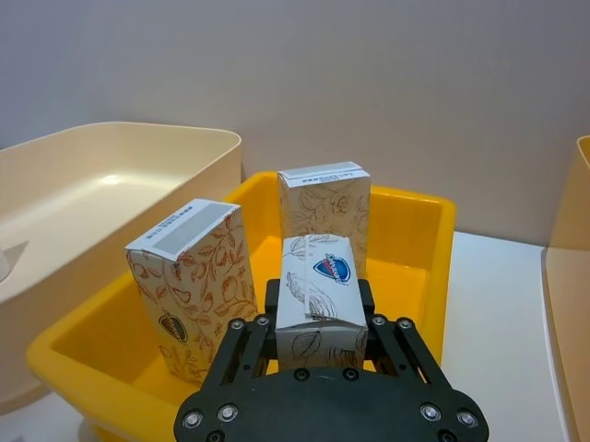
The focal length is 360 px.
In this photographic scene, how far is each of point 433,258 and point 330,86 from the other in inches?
8.73

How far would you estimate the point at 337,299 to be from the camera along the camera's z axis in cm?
14.7

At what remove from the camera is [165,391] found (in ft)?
0.734

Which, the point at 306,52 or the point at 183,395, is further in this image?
the point at 306,52

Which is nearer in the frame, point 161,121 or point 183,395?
point 183,395

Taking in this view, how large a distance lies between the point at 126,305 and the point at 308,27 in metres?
0.296

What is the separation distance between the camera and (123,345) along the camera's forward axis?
0.692ft

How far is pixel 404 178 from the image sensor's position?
1.266ft

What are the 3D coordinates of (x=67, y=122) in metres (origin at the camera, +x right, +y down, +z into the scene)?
(-0.352, -0.151, 0.552)

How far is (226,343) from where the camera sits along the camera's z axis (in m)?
0.140

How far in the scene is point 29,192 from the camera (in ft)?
1.393

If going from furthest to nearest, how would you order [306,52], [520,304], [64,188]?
[64,188]
[306,52]
[520,304]

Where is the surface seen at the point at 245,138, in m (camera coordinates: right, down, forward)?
(-0.062, -0.100, 0.438)

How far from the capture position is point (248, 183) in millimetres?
325

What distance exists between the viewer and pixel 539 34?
0.937 ft

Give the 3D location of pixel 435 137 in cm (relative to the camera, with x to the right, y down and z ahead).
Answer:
(13.6, -8.2, 35.3)

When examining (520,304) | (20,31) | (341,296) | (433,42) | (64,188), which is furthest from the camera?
(20,31)

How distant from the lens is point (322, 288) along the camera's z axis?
150 mm

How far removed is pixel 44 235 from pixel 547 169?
0.514 meters

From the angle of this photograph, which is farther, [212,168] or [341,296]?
[212,168]

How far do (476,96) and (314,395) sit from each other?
0.310m

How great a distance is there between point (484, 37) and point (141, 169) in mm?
433

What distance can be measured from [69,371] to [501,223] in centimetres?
38.1
